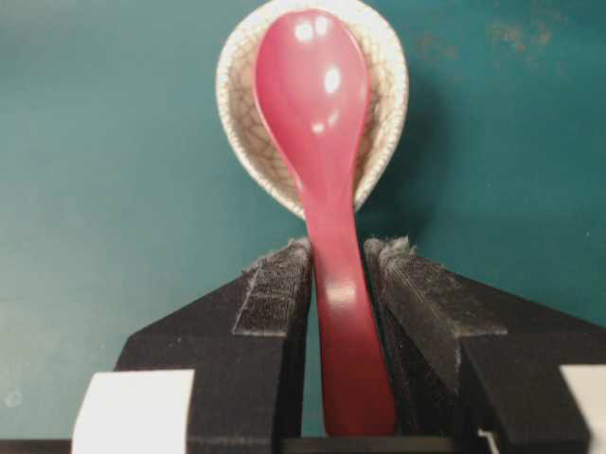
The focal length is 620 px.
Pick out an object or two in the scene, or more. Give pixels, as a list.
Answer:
- spoon [322,142]

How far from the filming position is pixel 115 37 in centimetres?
26.6

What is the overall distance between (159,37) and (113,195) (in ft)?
0.256

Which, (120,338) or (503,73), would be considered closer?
(120,338)

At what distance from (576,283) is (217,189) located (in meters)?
0.125

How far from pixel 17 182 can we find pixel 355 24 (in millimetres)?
141

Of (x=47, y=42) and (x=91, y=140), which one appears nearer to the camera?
(x=91, y=140)

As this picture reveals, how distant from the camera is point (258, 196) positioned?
0.221 metres

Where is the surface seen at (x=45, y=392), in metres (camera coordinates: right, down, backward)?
(-0.082, 0.050, -0.198)

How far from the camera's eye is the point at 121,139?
0.241m

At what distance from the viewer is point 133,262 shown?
21.5 centimetres

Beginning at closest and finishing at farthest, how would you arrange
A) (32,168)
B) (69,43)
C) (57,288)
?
(57,288)
(32,168)
(69,43)

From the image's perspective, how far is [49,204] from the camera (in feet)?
0.757

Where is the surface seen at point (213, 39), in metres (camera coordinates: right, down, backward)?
(-0.036, -0.083, -0.258)

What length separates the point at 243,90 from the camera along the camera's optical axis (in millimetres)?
199

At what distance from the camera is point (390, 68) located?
19.4 centimetres

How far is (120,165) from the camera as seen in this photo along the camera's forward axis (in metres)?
0.235

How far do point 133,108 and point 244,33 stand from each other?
6.8 centimetres
